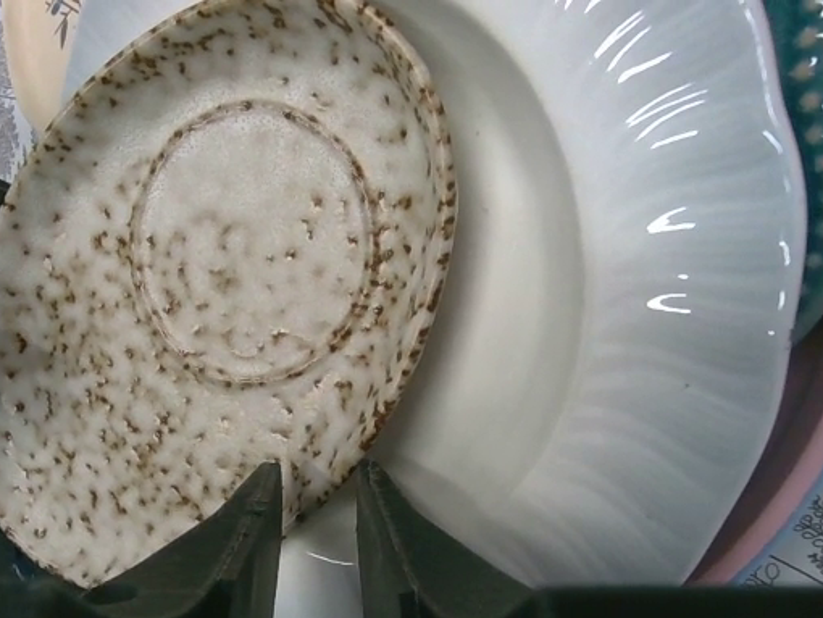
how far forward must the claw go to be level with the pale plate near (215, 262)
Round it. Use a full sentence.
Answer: Looking down the gripper's axis, the fingertips are behind the pale plate near (215, 262) by 4cm.
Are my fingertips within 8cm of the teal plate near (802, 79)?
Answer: no
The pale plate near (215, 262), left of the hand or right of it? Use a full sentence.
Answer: To line up with the pale plate near (215, 262), the gripper must shift left.
